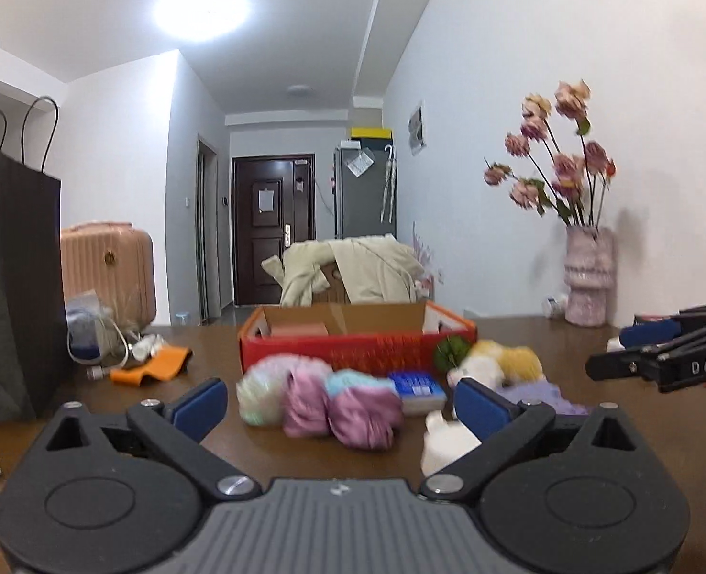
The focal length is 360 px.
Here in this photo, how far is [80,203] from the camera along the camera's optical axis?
2454mm

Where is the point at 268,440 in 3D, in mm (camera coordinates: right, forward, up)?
(-84, 326, -153)

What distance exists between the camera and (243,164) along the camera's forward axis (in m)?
4.674

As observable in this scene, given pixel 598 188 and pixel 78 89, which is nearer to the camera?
pixel 598 188

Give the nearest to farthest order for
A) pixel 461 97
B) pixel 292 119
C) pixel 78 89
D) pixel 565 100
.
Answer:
pixel 565 100, pixel 461 97, pixel 78 89, pixel 292 119

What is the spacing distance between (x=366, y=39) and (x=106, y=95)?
2398mm

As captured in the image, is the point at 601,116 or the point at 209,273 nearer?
the point at 601,116

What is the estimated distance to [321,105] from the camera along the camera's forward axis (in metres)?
4.224

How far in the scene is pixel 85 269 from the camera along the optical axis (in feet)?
1.863

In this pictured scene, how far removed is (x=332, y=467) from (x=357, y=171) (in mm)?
3131

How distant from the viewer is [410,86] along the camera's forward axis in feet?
8.105

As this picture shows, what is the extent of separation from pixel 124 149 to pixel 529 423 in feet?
10.982

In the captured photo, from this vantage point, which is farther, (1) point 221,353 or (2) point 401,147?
(2) point 401,147

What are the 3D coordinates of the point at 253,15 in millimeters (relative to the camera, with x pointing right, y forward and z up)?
(-751, 2107, 2121)

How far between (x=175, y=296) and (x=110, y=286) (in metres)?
2.502

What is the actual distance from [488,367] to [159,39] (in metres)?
3.351

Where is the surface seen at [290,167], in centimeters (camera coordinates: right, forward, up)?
(-87.1, 475.6, 167.2)

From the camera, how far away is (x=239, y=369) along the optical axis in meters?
0.520

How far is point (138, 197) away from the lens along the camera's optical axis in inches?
99.84

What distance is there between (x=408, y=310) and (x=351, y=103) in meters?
3.901

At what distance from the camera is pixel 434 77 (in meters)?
1.925

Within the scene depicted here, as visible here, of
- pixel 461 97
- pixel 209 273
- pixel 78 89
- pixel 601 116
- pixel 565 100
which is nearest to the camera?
pixel 565 100

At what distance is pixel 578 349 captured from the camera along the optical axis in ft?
1.865
